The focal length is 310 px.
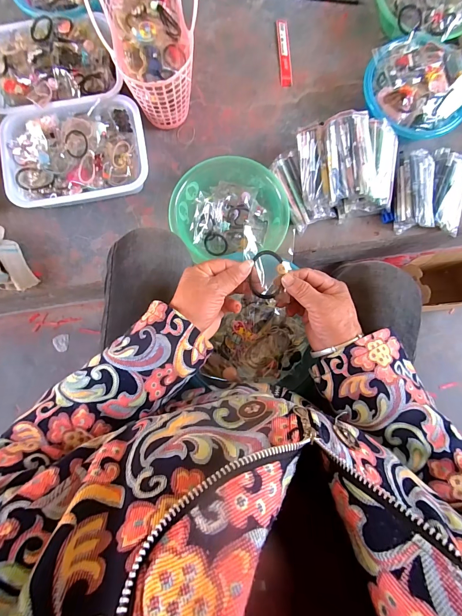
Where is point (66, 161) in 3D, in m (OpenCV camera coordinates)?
(-0.335, -0.297, 0.631)

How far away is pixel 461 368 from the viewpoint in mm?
863

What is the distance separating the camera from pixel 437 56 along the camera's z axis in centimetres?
66.7

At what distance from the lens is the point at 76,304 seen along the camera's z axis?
33.86 inches

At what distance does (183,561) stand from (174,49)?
0.767 metres

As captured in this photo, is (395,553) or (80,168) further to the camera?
(80,168)

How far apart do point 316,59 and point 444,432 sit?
2.775ft

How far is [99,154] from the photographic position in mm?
635

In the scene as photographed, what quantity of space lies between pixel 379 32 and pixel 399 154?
342 millimetres

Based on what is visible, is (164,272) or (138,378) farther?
(164,272)

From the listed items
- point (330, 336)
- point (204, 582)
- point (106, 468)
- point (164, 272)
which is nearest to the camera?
point (204, 582)

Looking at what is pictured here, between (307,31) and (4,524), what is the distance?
3.397ft

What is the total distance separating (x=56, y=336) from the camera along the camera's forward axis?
84.4 centimetres

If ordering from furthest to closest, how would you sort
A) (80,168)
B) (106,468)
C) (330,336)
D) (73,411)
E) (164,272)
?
(80,168) > (164,272) > (330,336) > (73,411) > (106,468)

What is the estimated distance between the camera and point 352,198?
635mm

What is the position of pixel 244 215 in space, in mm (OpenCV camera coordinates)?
(29, -198, 670)

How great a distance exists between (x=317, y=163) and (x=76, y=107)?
1.683 ft

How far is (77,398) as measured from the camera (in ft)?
0.980

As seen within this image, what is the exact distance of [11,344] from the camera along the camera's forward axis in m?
0.851

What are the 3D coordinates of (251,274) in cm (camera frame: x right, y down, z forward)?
(2.4, -3.9, 36.6)

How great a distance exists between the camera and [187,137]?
720mm

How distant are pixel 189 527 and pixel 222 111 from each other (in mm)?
817
